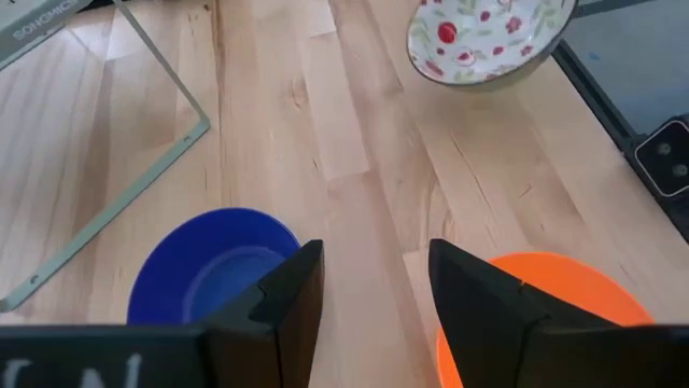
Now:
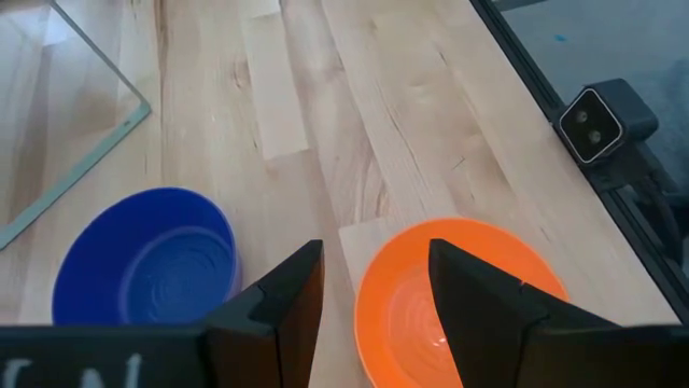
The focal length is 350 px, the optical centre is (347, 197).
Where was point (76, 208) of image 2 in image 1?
[138, 222]
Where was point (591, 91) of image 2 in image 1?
[678, 122]
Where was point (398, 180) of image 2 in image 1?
[464, 207]
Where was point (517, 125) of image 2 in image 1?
[586, 154]
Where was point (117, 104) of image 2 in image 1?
[177, 118]
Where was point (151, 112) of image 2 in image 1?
[210, 128]
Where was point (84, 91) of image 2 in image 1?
[144, 105]
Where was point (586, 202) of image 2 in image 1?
[666, 237]
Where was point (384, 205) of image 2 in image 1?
[450, 232]
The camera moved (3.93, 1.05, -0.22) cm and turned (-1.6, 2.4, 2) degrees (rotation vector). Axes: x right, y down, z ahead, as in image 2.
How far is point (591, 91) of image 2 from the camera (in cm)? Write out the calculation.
Same point in image 1: (678, 122)
Lens distortion: small
Without the rotation = (678, 122) rotated by (1.6, -2.4, -2) degrees = (650, 104)
Parallax in x = 650 - 591 = 59 px
Pixels from centre = 650 - 347 = 303 px
Depth = (focal length * move right - pixels from centre * move ahead) / parallax = (350 * 3.93 - 303 * (-0.22)) / 59 = (1375.5 - (-66.66)) / 59 = 1442.16 / 59 = 24.4 cm
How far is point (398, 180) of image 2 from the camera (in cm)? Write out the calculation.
Same point in image 1: (464, 207)
Lens distortion: small
Without the rotation = (464, 207) rotated by (1.6, -2.4, -2) degrees = (448, 193)
Parallax in x = 448 - 398 = 50 px
Pixels from centre = 448 - 347 = 101 px
Depth = (focal length * move right - pixels from centre * move ahead) / parallax = (350 * 3.93 - 101 * (-0.22)) / 50 = (1375.5 - (-22.22)) / 50 = 1397.72 / 50 = 28.0 cm
